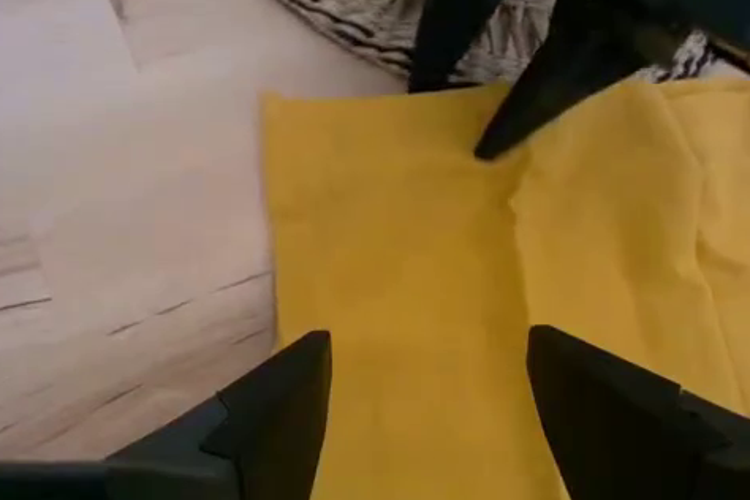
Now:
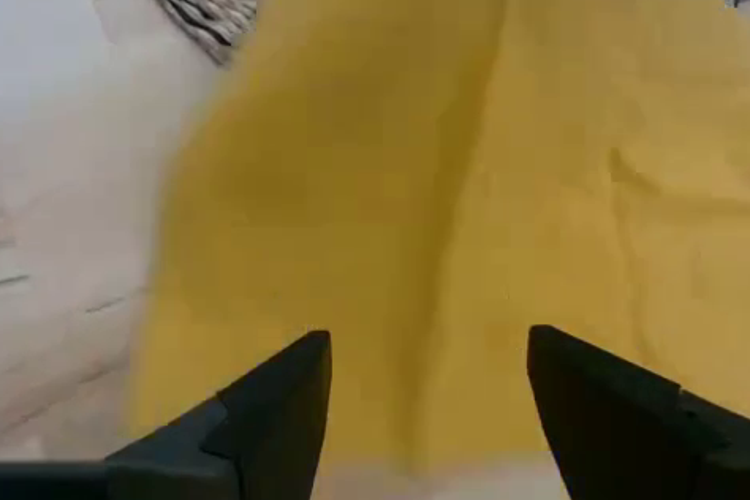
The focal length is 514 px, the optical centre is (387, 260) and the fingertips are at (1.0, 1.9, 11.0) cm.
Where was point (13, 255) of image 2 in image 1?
[37, 277]
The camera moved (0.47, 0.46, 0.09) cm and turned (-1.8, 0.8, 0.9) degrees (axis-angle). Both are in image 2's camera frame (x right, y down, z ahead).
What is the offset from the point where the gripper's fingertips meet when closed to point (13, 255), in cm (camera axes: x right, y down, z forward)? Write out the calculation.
Same point in image 1: (37, 277)
Lens distortion: small
With the camera's turn undone = (37, 277) rotated by (1.8, -0.8, -0.9) degrees = (27, 267)
Disparity in x = 27 − 13 = 14 px
Pixels from centre = 27 − 387 = -360 px
Depth = (focal length × move right − pixels from centre × move ahead) / disparity = (514 × 0.47 − (-360) × 0.09) / 14 = (241.58 − (-32.4)) / 14 = 273.98 / 14 = 19.6 cm
Right of the camera = (x − centre x) × depth / focal length = (13 − 387) × 19.6 / 514 = -14.3 cm
Down from the camera = (y − centre y) × depth / focal length = (255 − 260) × 19.6 / 514 = -0.2 cm
Offset = (right, down, depth) − fingertips = (-14.3, -0.2, 19.6) − (1.0, 1.9, 11.0) = (-15.3, -2.1, 8.6) cm
If I closed now, would that point be between the fingertips? no
